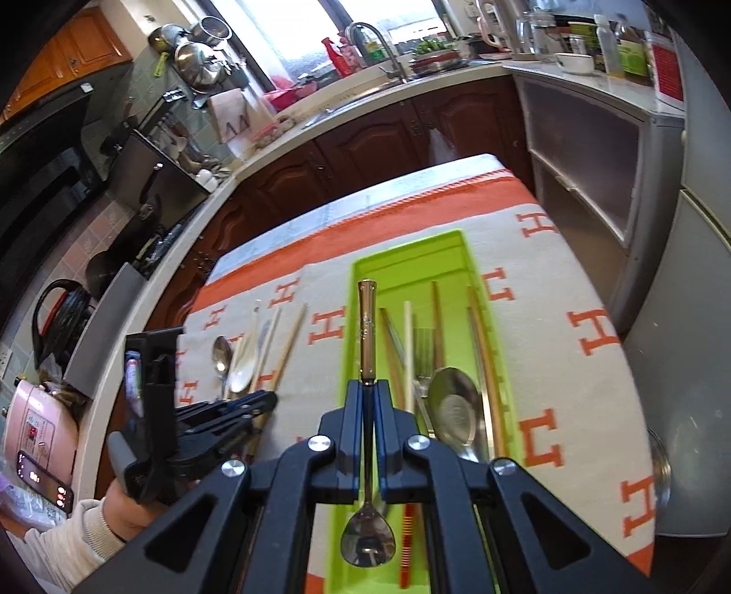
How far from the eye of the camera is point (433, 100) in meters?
0.700

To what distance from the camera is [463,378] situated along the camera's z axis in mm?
193

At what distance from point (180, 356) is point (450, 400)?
48.5 cm

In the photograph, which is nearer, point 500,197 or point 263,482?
point 263,482

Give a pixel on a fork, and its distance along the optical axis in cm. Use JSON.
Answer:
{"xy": [423, 352], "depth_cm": 23.6}

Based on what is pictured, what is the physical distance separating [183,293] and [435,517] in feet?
2.631

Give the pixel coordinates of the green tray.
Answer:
(361,274)

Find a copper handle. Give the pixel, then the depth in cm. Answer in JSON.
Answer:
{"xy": [367, 329], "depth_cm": 12.2}

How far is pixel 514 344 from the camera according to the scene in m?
0.206

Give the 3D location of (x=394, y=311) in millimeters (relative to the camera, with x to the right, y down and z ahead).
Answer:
(28, -3, 280)

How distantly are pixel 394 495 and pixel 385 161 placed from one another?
102.2cm

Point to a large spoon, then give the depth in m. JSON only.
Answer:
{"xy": [455, 407], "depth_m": 0.185}

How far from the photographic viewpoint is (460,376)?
0.194 meters

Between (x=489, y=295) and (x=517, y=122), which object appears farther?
(x=517, y=122)

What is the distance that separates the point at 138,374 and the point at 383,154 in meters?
0.973

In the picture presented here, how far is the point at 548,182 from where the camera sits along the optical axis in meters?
0.728

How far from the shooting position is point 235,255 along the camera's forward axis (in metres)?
0.602

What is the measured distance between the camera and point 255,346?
35.0 centimetres

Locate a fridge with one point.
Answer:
(685,274)

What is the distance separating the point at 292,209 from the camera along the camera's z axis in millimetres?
1049

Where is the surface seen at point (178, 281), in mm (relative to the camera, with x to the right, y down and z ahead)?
(-513, -91, 635)

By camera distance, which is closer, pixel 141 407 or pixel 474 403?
pixel 141 407
